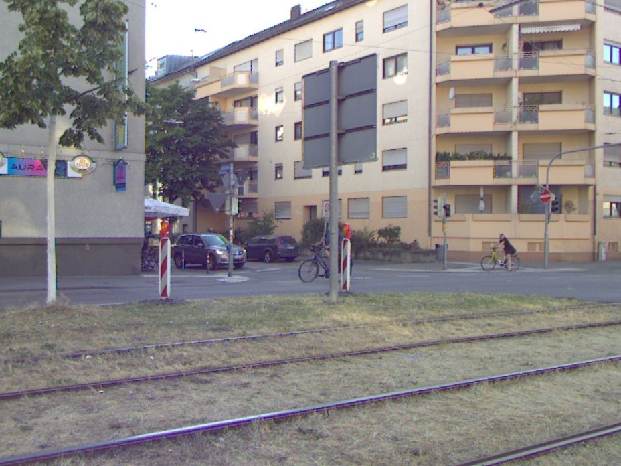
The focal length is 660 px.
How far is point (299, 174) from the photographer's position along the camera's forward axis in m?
48.0

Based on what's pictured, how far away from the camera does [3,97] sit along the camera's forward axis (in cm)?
829

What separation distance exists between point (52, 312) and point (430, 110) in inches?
1253

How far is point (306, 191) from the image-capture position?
155ft

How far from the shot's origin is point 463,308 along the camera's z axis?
1173 centimetres

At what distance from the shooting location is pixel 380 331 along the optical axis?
897cm

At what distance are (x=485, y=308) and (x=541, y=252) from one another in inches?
1060

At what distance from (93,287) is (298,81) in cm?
710

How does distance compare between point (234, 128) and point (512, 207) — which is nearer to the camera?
point (512, 207)

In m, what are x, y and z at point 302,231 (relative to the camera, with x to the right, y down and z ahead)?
(-0.65, -0.11, 42.63)

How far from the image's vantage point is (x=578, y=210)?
38133 millimetres

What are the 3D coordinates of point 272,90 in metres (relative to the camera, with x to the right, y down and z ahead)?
(-2.98, -10.48, 50.43)

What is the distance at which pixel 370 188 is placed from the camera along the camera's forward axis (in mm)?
42777

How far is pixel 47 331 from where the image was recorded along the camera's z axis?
26.2ft

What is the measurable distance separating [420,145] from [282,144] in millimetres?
12713

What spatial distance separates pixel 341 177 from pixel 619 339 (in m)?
35.9

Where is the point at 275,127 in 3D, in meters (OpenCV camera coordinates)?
(-2.79, -7.70, 50.38)

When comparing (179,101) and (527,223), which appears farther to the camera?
(179,101)

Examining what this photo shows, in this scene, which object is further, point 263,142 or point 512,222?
point 263,142

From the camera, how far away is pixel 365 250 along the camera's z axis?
38.1 meters

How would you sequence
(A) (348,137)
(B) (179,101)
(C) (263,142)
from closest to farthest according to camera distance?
(A) (348,137) → (B) (179,101) → (C) (263,142)

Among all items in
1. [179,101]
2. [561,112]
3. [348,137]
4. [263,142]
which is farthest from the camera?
[263,142]

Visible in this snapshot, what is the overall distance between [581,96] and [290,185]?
19223 mm
